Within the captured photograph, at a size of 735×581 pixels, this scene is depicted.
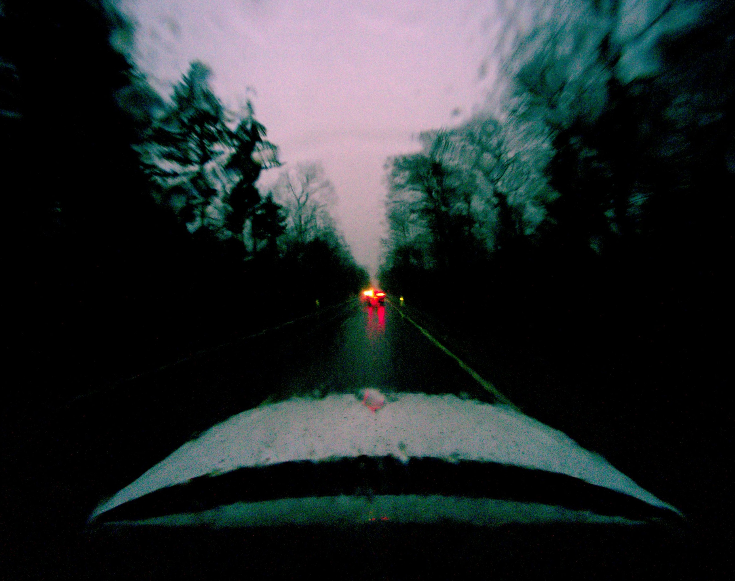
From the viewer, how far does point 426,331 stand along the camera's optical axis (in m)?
10.0

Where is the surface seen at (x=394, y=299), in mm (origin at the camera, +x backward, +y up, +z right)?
(-27106, -990, 2171)

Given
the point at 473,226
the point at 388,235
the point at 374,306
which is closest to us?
the point at 473,226

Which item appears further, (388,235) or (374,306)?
(388,235)

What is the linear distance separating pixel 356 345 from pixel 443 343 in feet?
8.35

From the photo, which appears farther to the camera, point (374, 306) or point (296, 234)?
point (296, 234)

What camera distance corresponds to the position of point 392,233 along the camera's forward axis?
116 feet

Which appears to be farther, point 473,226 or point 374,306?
point 374,306

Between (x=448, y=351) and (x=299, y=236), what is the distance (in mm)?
39798

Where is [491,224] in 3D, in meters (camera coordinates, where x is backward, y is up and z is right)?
(-19.80, 4.56, 8.59)

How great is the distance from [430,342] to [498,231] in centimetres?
1523

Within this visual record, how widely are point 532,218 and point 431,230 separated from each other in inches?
823

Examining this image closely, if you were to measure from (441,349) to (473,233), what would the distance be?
1881 cm

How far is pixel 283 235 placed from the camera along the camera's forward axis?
32395mm

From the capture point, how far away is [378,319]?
2936cm

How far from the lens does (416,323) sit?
12386mm

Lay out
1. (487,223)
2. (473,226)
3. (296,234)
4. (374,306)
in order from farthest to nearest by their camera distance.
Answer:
(296,234) → (374,306) → (473,226) → (487,223)

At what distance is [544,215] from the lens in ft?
44.5

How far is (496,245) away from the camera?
19.9 meters

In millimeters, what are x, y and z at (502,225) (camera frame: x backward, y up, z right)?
(-19670, 4464, 9282)

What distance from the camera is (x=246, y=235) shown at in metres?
24.6

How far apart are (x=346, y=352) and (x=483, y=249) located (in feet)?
63.6

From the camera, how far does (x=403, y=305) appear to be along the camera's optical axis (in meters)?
27.0
